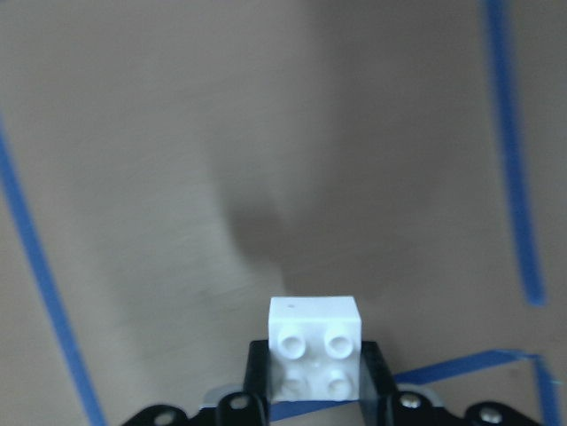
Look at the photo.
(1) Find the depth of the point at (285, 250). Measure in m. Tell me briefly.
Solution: 0.220m, roughly.
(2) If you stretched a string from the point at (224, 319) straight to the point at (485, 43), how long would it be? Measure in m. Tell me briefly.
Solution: ~0.196m
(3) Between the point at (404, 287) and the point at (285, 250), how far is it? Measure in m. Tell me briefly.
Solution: Around 0.067m.
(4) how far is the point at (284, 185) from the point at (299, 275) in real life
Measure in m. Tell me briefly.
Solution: Roughly 0.049m.
